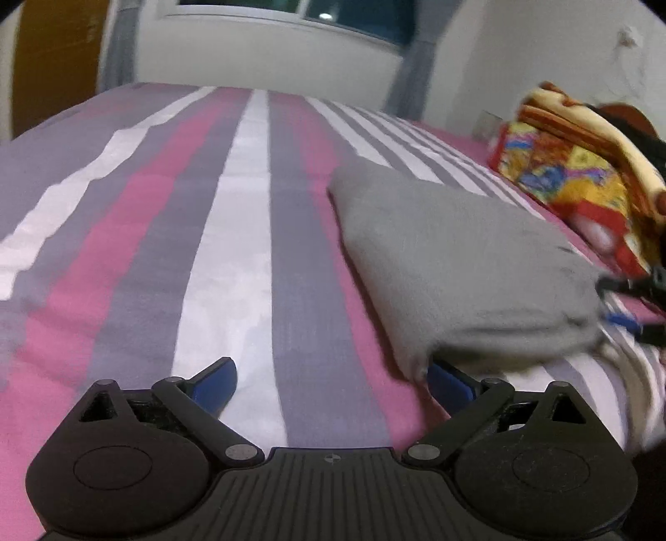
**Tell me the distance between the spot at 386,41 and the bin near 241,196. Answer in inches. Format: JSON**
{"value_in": null}

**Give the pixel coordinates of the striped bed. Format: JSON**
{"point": [233, 232]}

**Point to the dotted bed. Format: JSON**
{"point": null}

